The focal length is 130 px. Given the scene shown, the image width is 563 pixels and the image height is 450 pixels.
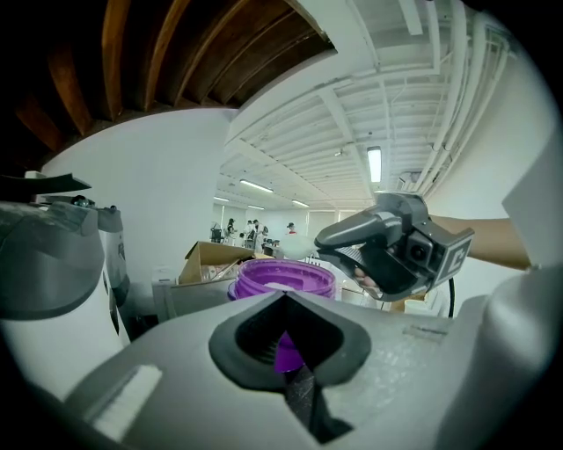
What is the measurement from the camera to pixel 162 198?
93.1cm

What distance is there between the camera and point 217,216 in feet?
15.477

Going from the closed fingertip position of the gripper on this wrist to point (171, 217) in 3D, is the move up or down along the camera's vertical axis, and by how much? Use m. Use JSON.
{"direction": "up", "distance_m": 0.138}

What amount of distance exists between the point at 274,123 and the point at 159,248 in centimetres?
209.1

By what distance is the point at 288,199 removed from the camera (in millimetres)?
4493

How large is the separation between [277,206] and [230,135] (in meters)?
3.359

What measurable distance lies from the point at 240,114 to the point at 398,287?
74.03 inches

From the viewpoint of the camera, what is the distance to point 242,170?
3289mm

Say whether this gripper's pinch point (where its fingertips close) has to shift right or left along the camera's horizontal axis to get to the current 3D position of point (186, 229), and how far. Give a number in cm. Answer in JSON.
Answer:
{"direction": "left", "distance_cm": 97.4}

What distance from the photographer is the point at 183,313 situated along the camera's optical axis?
0.245 metres

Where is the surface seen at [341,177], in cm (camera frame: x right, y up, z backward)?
(150.6, 125.9, -308.4)

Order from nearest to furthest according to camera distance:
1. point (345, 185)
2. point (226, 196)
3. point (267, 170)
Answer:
point (267, 170)
point (345, 185)
point (226, 196)

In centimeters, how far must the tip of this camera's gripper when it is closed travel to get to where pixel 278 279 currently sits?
15.3

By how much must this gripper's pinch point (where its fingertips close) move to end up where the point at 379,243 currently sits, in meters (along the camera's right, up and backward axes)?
(0.106, 0.033, -0.025)

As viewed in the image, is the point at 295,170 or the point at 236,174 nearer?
the point at 295,170

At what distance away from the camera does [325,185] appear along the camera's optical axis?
12.472ft

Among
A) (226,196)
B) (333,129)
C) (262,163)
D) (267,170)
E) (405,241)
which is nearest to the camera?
(405,241)

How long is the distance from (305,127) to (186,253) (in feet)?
7.347

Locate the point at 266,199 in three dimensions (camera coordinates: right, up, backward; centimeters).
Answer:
(-59.4, 100.9, -476.4)

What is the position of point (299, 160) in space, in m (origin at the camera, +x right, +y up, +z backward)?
(0.368, 1.422, -2.652)

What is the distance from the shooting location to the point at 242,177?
3.698 meters

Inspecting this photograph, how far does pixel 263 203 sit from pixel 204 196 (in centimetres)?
357.6

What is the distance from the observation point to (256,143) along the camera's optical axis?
7.118 ft

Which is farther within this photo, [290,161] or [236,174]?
[236,174]

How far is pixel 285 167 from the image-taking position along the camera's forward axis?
116.96 inches

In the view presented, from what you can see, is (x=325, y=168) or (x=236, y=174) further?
(x=236, y=174)

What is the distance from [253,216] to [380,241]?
491.8 centimetres
